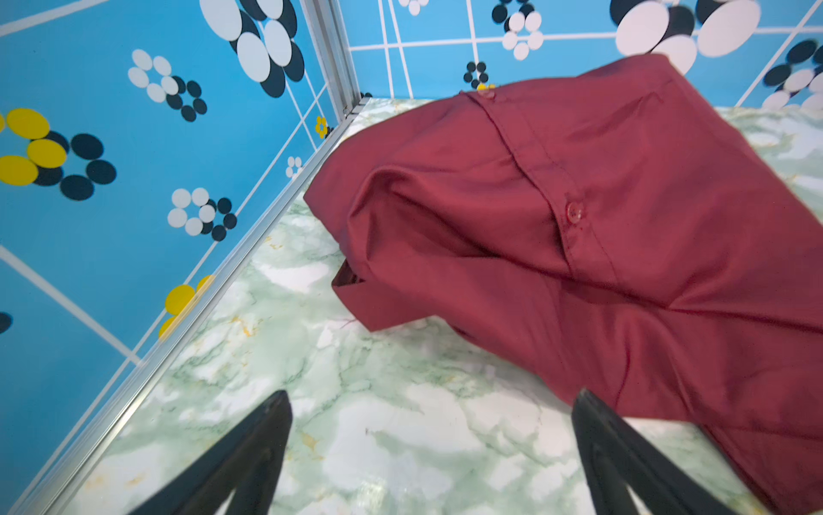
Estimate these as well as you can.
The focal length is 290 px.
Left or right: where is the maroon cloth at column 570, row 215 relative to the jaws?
Right.
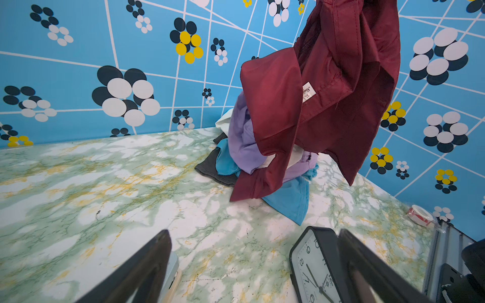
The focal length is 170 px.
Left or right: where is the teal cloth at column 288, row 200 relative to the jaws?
Right.
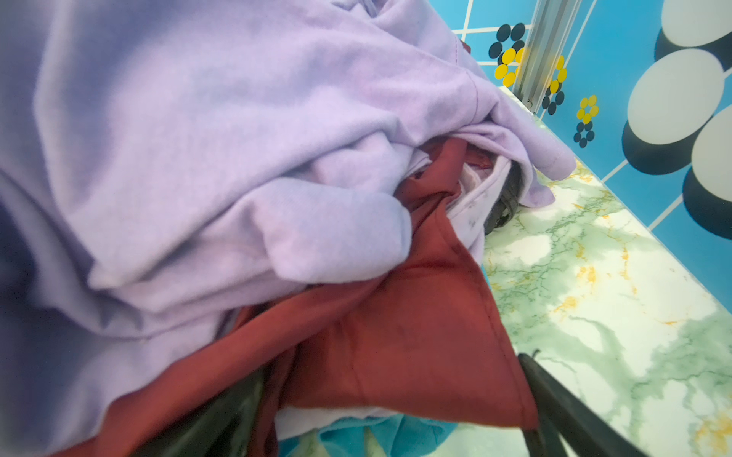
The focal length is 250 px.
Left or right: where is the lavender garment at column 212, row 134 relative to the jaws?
Left.
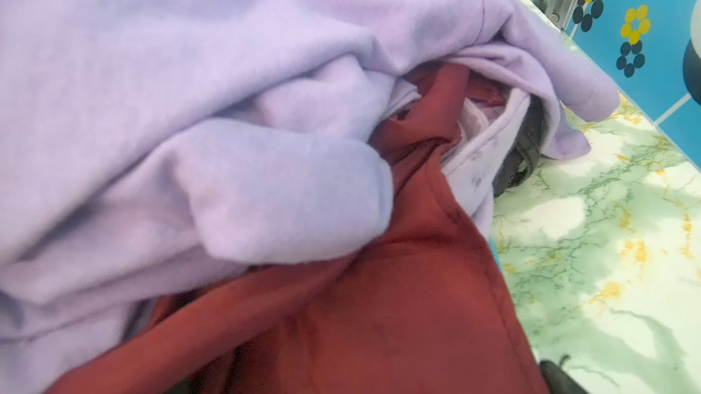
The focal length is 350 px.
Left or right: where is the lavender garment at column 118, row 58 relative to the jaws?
Left.
